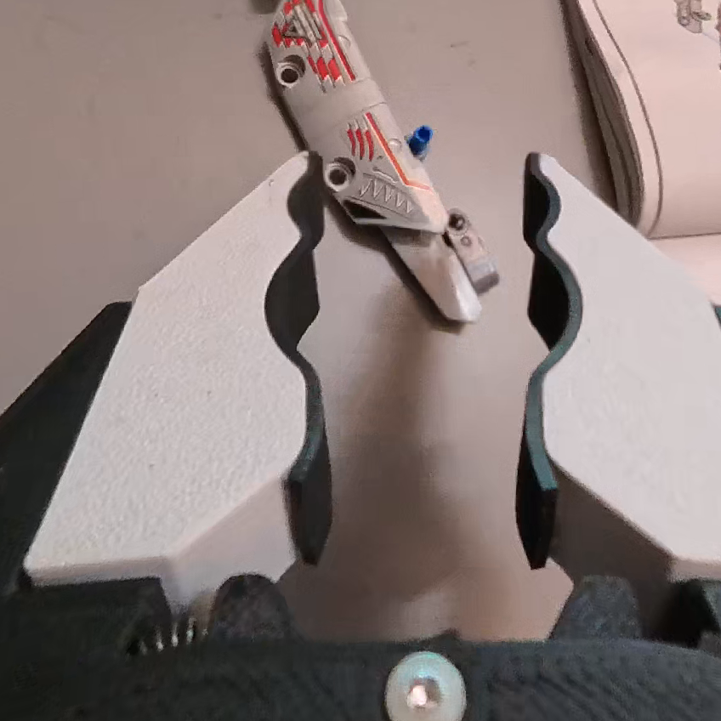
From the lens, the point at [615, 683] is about 55 mm away.
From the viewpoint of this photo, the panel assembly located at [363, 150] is 172 mm away.
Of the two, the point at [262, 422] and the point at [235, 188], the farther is the point at [235, 188].
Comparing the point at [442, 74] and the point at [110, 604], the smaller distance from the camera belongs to the point at [110, 604].
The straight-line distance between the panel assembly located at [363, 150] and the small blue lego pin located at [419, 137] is 18 mm.
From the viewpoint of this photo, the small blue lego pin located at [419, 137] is 179 mm away.
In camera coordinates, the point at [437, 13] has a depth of 196 mm.
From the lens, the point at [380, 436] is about 178 mm away.
